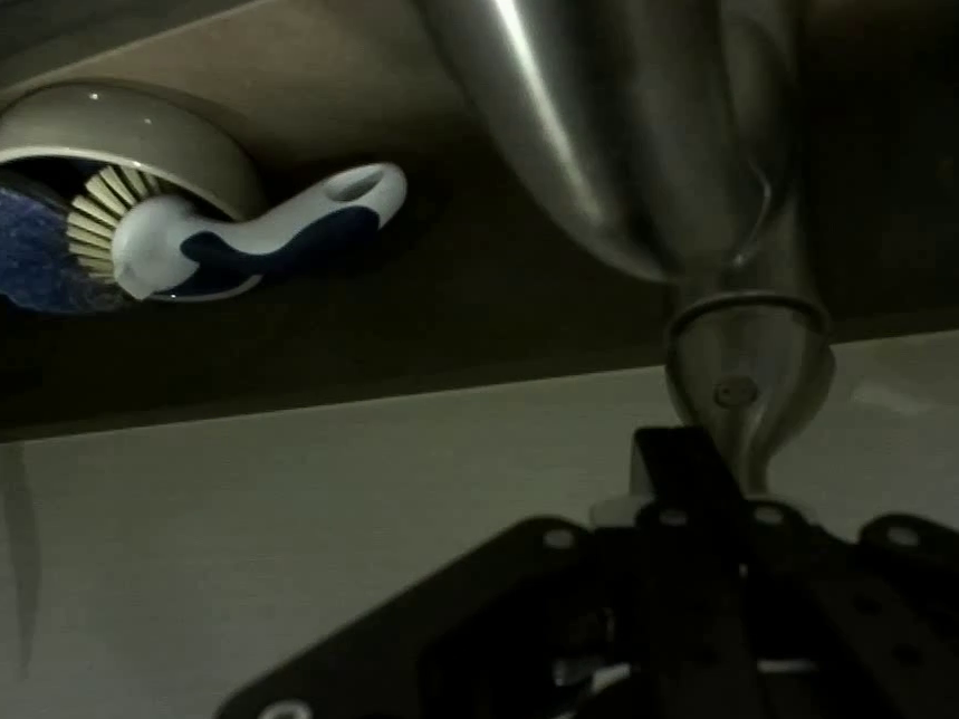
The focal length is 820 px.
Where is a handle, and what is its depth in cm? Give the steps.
Position in the image: (324, 221)
Endpoints: (189, 259), (405, 193)
Span in the image = √((405 − 189)² + (259 − 193)²) = 226 px
Actual span ≈ 10.4 cm
Depth = focal length × actual span / span in the image = 820 × 10.4 / 226 = 37.7 cm
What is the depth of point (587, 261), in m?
0.374
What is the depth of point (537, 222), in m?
0.390
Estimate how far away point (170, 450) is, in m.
0.461
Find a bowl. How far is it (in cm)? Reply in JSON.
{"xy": [80, 126], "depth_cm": 34.2}
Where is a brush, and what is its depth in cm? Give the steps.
Position in the image: (140, 232)
Endpoints: (67, 232), (377, 230)
Span in the image = √((377 − 67)² + (232 − 230)²) = 310 px
Actual span ≈ 13.9 cm
Depth = focal length × actual span / span in the image = 820 × 13.9 / 310 = 36.8 cm
